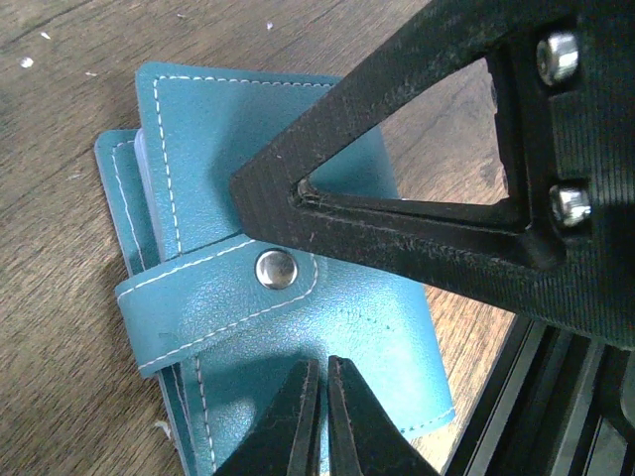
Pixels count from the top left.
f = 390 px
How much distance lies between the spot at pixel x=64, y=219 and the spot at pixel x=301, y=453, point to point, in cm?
That's roughly 7.9 cm.
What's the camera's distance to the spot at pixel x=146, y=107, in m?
Maybe 0.087 m.
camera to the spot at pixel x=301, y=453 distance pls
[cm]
It's roughly 5.6 cm from the lens.
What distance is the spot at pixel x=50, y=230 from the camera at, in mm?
It's 92 mm away.
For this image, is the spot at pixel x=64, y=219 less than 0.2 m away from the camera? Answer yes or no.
Yes
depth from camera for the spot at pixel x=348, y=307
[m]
About 0.100 m from the camera.
